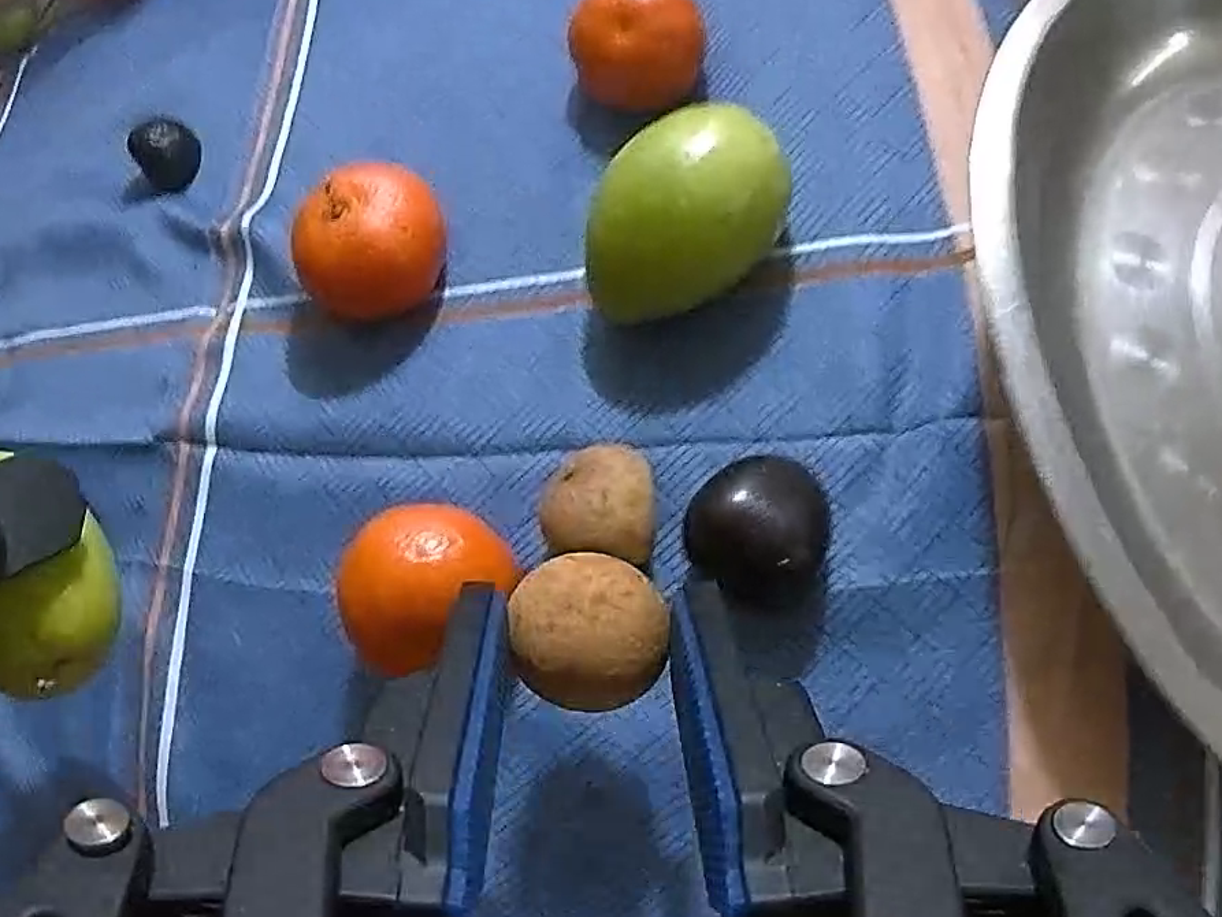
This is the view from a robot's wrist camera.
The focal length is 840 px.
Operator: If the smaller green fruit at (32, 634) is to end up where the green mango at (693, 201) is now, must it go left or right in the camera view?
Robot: right
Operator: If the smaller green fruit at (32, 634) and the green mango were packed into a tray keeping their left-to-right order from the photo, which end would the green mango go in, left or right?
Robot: right
